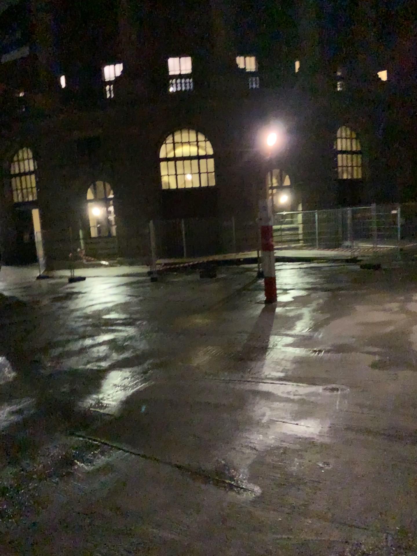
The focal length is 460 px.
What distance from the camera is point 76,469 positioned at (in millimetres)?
2846

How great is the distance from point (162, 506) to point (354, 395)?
2.02 metres

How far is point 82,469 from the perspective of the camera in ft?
9.31

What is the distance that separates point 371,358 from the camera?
4.74m

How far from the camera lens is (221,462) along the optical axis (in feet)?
9.28

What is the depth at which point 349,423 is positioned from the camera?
10.8 ft

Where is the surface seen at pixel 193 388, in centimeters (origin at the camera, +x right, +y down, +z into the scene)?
(-13, 106, 422)

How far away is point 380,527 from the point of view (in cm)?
215

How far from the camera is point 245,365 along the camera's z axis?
4.87 meters

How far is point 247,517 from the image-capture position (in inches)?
90.3

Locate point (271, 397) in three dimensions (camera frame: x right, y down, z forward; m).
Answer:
(0.54, 1.05, 3.89)

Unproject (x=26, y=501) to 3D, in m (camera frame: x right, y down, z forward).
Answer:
(-0.99, 1.25, 2.52)

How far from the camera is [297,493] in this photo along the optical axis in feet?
8.07

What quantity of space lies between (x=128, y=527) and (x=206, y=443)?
932 millimetres
